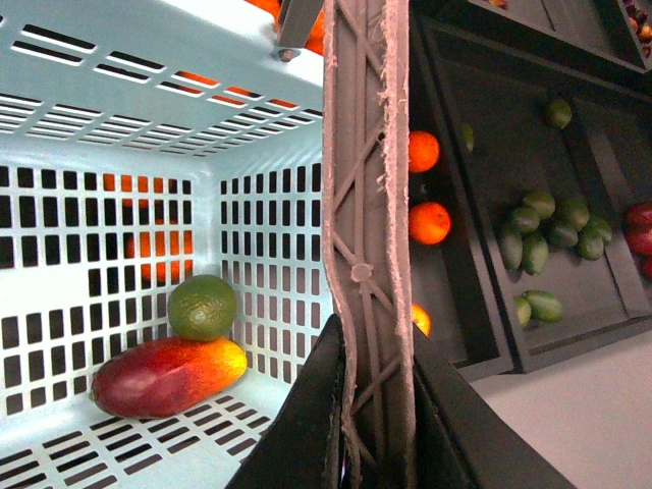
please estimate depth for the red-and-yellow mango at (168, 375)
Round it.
Roughly 30 cm from the viewpoint.
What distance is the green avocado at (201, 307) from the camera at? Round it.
It's about 33 cm away.
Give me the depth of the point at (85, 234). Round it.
31 cm or so.
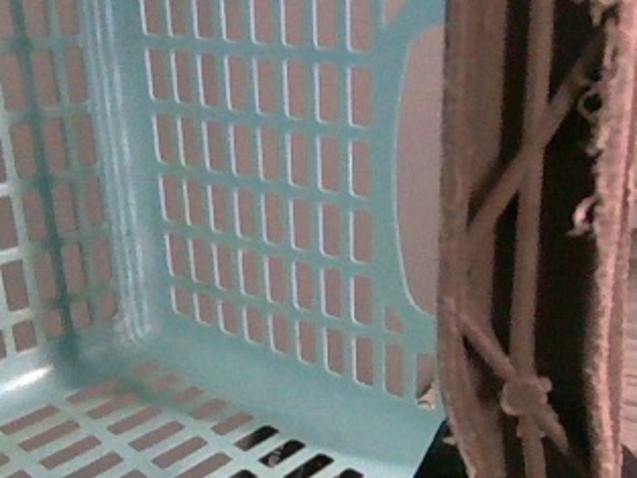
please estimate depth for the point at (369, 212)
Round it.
Roughly 30 cm from the viewpoint.
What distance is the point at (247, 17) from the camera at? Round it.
It's about 31 cm away.
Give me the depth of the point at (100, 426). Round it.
34 cm or so.
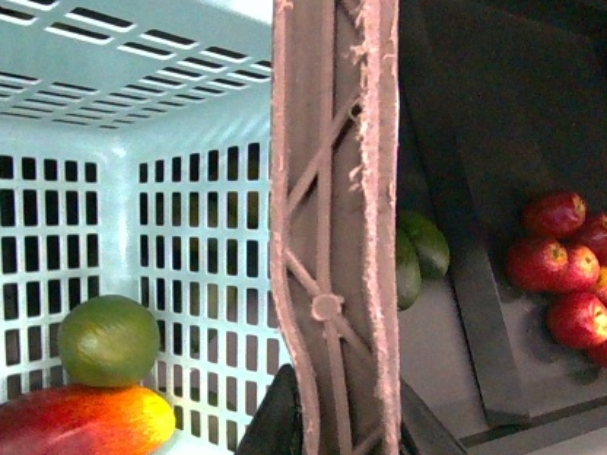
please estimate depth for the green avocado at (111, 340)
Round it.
Roughly 32 cm from the viewpoint.
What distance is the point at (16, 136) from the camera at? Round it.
It's about 34 cm away.
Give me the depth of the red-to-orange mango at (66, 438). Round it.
30 cm or so.
